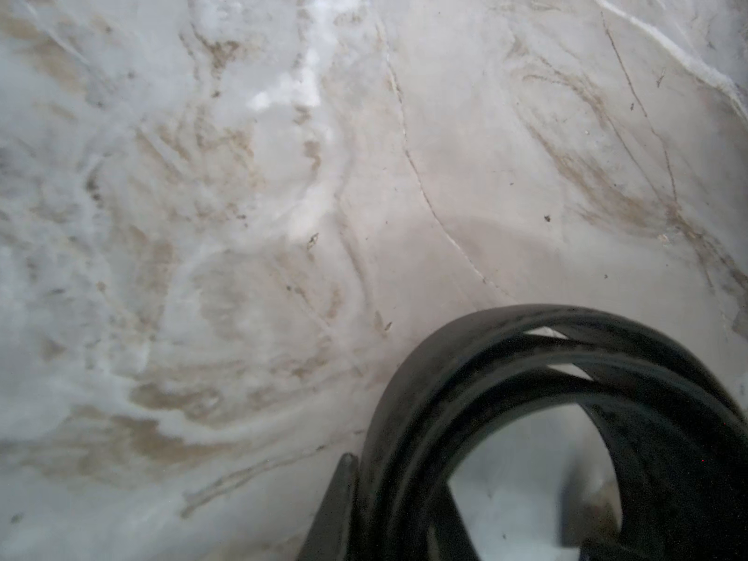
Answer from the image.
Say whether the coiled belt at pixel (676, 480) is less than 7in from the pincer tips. Yes.
